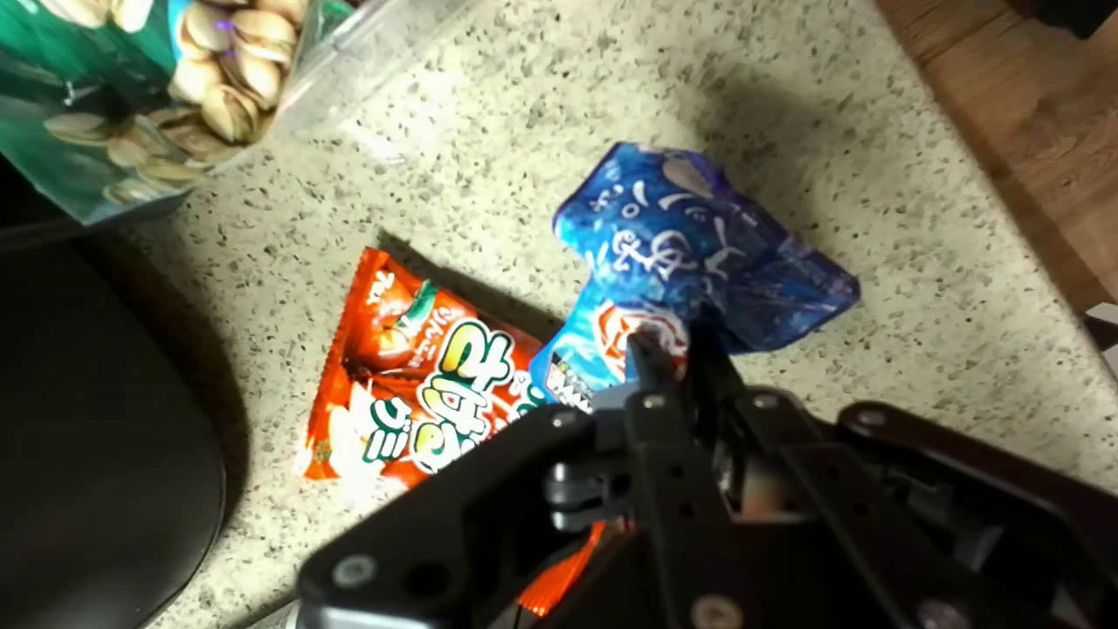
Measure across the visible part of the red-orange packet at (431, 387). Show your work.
True size ≈ 8.5 cm
Edges: (400, 483), (461, 299)
Apparent size = √((461 − 400)² + (483 − 299)²) = 194 px
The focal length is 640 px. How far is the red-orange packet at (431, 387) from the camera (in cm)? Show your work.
Depth = focal length × true size ÷ apparent size = 640 × 8.5 ÷ 194 = 28.0 cm
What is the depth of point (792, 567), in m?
0.087
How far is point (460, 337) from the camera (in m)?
0.260
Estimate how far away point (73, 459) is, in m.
0.245
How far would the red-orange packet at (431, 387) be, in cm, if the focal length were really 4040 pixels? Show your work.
Depth = focal length × true size ÷ apparent size = 4040 × 8.5 ÷ 194 = 177.0 cm
